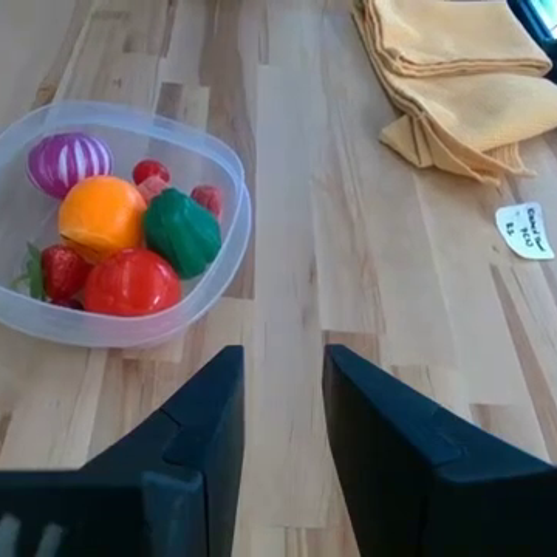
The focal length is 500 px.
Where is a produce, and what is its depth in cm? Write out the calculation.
Location: (180, 223)
Edges: (151, 203), (211, 260)
Apparent span = sqrt((211 - 151)^2 + (260 - 203)^2) = 83 px
Actual span ≈ 5.0 cm
Distance from the camera = focal length * actual span / apparent span = 500 * 5.0 / 83 = 30.1 cm
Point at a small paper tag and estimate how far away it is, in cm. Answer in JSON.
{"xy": [517, 217], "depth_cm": 40.9}
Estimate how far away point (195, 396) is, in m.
0.08
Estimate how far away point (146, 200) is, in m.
0.32
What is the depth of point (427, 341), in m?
0.33
